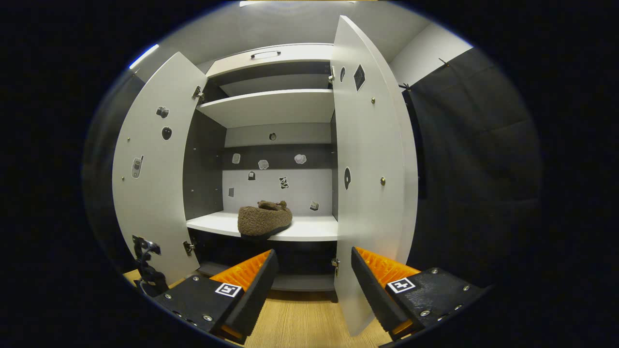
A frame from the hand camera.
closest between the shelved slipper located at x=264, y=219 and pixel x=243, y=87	the shelved slipper located at x=264, y=219
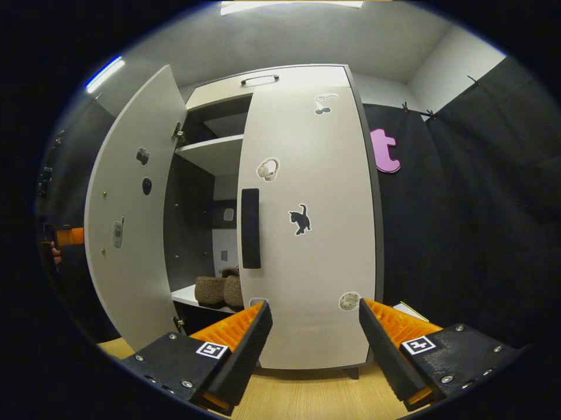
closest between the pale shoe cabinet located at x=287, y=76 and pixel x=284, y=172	pixel x=284, y=172
